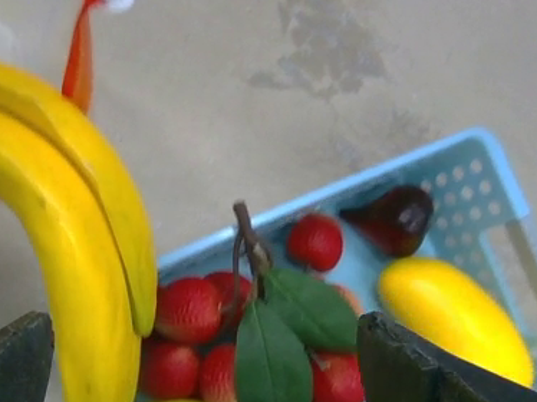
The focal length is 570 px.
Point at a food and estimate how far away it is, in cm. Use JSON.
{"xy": [427, 293], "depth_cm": 36.5}
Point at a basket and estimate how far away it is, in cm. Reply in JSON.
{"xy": [481, 217], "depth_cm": 37.3}
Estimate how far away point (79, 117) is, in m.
0.215
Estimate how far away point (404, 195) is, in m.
0.376
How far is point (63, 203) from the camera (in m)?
0.199
